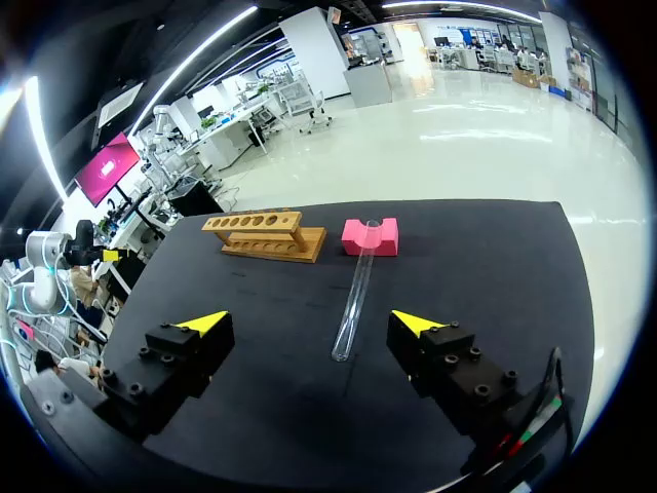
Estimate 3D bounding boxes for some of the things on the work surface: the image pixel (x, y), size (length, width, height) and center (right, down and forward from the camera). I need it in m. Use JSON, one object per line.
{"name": "pink block", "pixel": [354, 235], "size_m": [0.079, 0.041, 0.039], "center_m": [0.066, -0.011, 0.323]}

